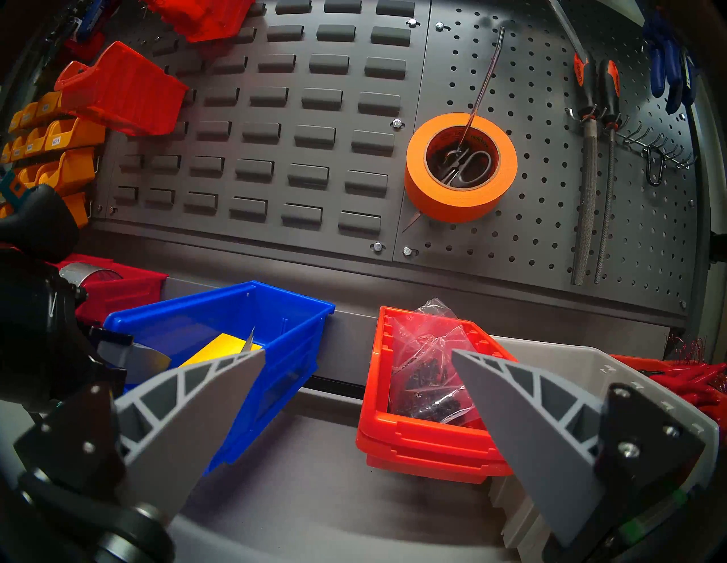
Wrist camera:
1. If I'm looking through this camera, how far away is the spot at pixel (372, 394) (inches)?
Around 6.3 inches.
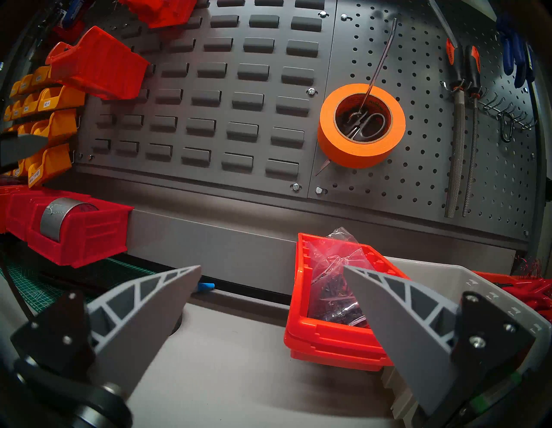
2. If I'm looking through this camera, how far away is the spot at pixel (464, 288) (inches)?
Around 9.7 inches.
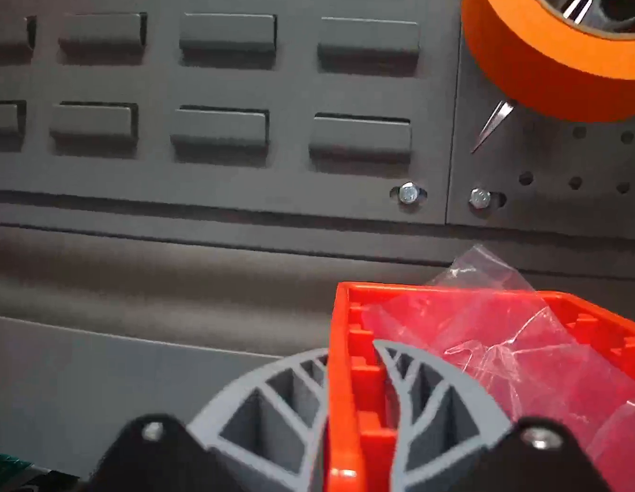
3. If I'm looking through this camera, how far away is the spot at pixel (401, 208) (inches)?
Around 9.3 inches.
